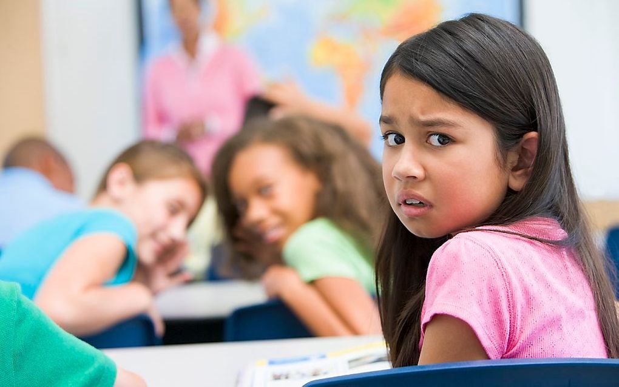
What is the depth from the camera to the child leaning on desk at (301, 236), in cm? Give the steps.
Opposite edges: (312, 118), (312, 335)
Real size across the view ≈ 35.5 cm
Size in pixels = 335 − 118 = 217 px
Focal length ≈ 1750 px
Distance from the camera = focal length × real size / size in pixels = 1750 × 35.5 / 217 = 286.3 cm
